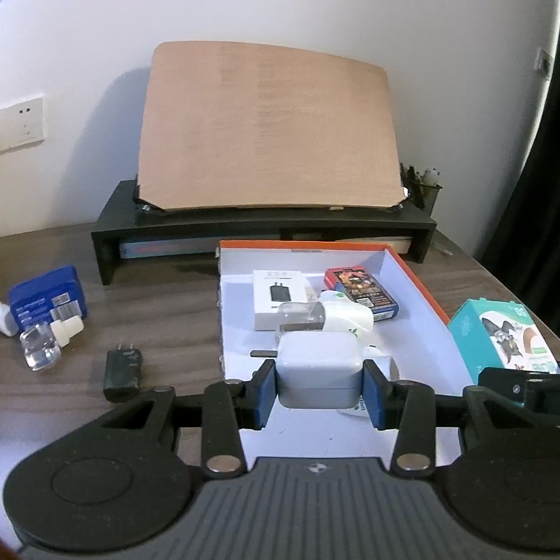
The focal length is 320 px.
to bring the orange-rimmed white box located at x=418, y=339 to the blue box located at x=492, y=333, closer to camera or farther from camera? closer
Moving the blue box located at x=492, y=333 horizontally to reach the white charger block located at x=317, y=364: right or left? left
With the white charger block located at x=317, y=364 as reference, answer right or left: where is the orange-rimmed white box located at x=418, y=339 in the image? right
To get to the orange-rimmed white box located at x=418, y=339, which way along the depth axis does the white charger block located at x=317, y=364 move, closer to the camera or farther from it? farther
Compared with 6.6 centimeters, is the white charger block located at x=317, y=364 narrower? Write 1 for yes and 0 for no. 1
